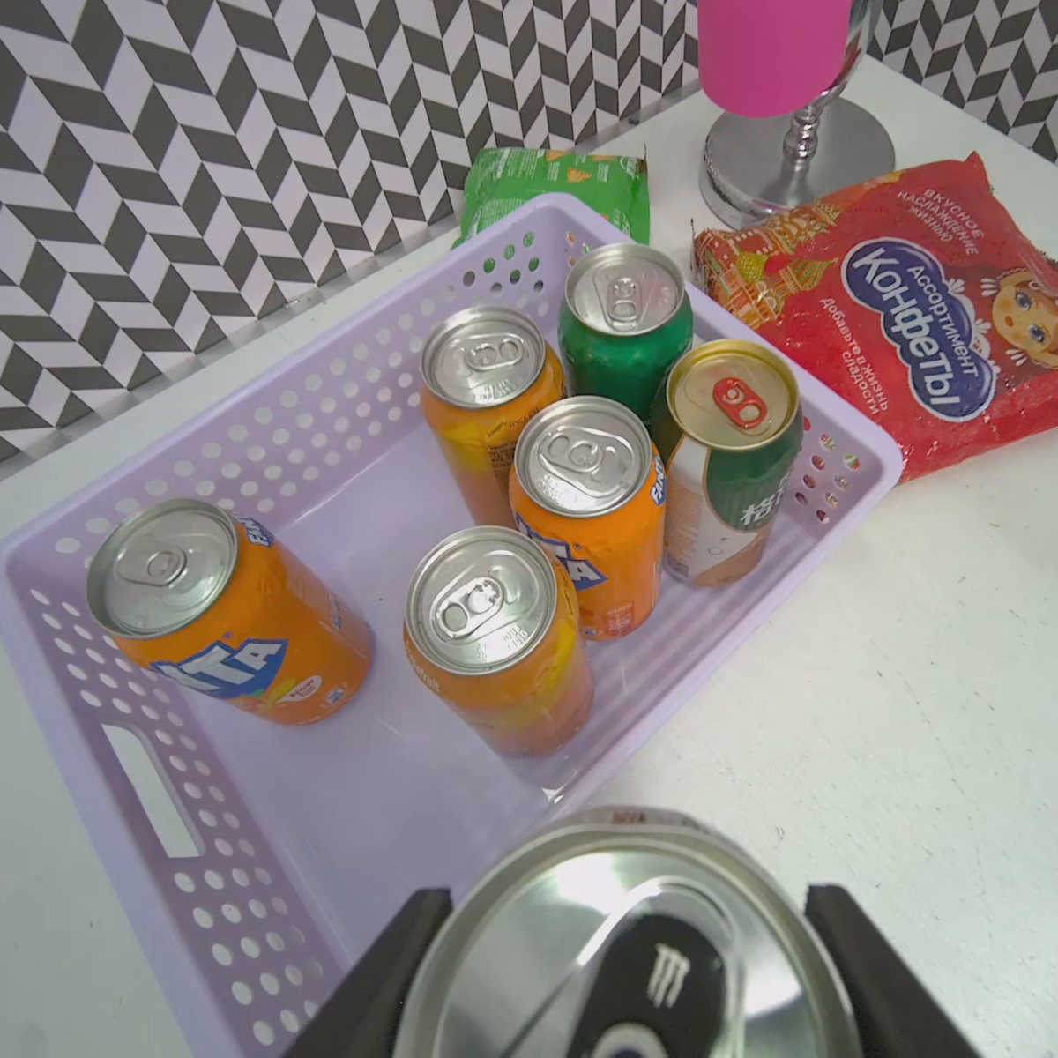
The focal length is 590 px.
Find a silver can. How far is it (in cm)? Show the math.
Pixel: (629, 942)
Endpoints: (439, 933), (814, 933)
Size in pixels = 814 - 439 = 375 px
Physical size ≈ 4.5 cm
Depth = focal length * physical size / size in pixels = 590 * 4.5 / 375 = 7.1 cm
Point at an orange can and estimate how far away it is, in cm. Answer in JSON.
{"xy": [206, 600], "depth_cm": 21.6}
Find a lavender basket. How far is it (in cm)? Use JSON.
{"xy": [271, 835], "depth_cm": 28.7}
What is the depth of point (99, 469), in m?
0.375
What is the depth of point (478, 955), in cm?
7.1
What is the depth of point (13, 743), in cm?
31.3
